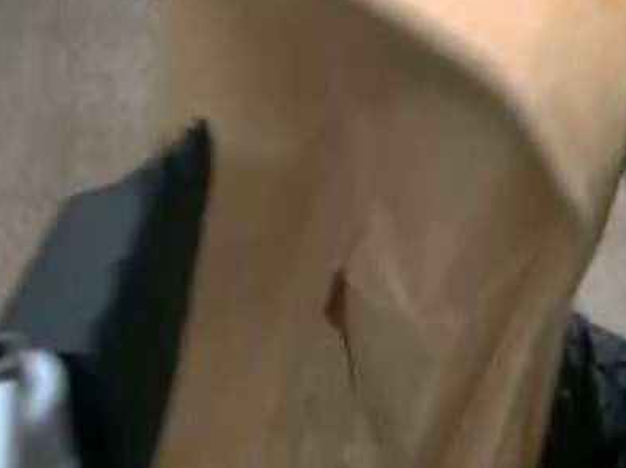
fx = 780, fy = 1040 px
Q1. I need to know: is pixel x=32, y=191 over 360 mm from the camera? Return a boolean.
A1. True

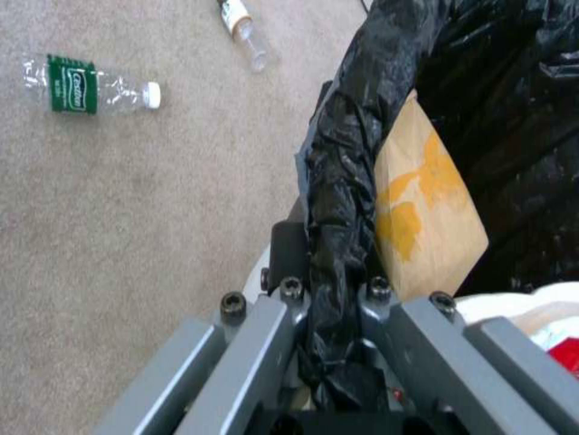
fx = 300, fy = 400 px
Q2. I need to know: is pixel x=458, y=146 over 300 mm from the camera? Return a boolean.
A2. False

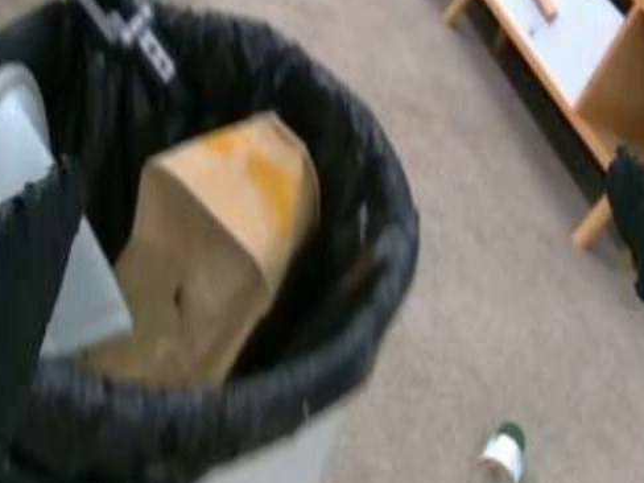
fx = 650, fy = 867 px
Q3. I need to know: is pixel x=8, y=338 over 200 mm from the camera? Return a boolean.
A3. False

